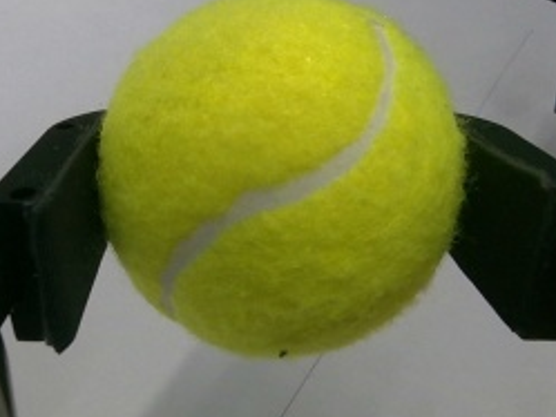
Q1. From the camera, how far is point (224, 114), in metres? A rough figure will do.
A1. 0.07 metres.

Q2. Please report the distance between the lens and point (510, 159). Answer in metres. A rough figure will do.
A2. 0.09 metres.

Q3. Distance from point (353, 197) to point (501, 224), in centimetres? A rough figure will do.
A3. 4 centimetres.

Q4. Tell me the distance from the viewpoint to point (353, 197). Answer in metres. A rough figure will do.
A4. 0.07 metres.

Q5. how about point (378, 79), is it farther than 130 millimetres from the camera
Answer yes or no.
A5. No.

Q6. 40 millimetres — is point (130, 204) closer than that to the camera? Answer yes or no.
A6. No.

